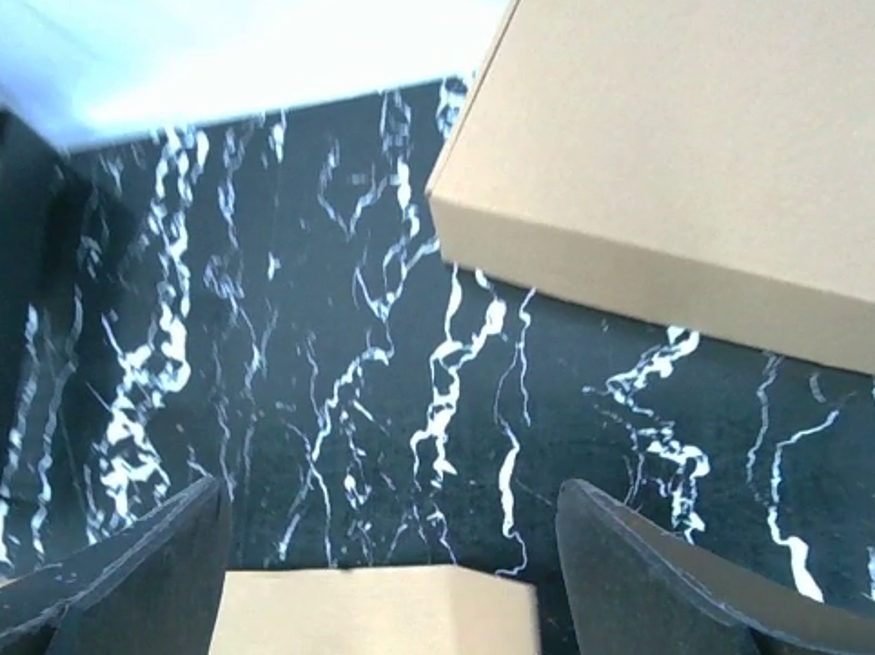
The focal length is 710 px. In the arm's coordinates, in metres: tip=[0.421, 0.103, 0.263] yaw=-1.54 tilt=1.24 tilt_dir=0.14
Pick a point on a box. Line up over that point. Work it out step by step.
Box: pixel (716, 147)
Where the gripper would land: (537, 597)
Error right in the image ≈ 0.109 m
Error up in the image ≈ 0.205 m
Image right, in the arm's axes = (cos(yaw), sin(yaw)) = (cos(-1.54), sin(-1.54)) = (0.031, -1.000)
Image up, in the arm's axes = (-sin(yaw), cos(yaw)) = (1.000, 0.031)
Move = error right × image right + error up × image up = 0.109 × (0.031, -1.000) + 0.205 × (1.000, 0.031) = (0.208, -0.103) m
Goal = tip + move = (0.421, 0.103) + (0.208, -0.103) = (0.629, 0.000) m
Distance to move = √(0.208² + (-0.103)²) = 0.232 m
Lined up before moving (within 0.02 m)? 0.232 ≥ 0.02, so no
